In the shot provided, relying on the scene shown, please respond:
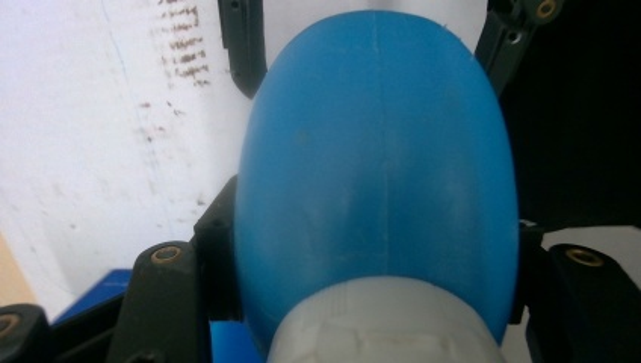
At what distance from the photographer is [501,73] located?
0.110 metres

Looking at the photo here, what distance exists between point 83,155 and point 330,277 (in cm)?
34.7

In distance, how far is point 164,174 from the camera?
0.317 meters

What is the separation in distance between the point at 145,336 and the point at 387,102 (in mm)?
60

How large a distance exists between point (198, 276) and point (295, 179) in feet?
0.094

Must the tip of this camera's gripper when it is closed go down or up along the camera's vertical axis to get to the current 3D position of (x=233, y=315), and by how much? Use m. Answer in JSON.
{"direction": "down", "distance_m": 0.027}

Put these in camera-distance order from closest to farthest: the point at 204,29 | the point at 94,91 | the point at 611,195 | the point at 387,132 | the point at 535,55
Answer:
1. the point at 387,132
2. the point at 204,29
3. the point at 94,91
4. the point at 535,55
5. the point at 611,195

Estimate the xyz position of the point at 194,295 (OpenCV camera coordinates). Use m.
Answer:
(-0.024, 0.022, 0.061)

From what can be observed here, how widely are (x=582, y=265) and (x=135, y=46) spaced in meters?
0.322

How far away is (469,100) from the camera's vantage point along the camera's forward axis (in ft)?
0.225

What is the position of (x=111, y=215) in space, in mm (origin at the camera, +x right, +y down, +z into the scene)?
(-219, 36, 342)

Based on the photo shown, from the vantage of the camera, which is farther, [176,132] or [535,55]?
[535,55]

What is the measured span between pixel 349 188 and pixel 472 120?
0.029m

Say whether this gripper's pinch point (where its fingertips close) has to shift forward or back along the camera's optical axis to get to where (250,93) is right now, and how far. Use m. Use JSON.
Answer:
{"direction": "forward", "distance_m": 0.041}

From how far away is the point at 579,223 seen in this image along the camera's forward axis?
1.300ft

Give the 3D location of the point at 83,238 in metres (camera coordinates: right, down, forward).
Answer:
(-0.258, 0.063, 0.356)

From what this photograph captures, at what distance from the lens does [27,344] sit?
0.055m

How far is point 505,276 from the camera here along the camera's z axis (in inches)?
2.70

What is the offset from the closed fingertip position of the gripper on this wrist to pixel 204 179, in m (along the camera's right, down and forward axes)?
(-0.121, -0.008, 0.202)

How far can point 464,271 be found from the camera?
64 mm

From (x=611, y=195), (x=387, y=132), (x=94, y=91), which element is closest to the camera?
(x=387, y=132)

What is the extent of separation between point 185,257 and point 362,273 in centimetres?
3.9

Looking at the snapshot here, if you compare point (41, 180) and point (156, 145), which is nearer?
point (156, 145)

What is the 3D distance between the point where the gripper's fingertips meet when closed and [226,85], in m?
0.209

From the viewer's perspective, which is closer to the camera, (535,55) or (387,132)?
(387,132)

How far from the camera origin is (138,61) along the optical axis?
27.8cm

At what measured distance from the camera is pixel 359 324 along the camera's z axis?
0.050 m
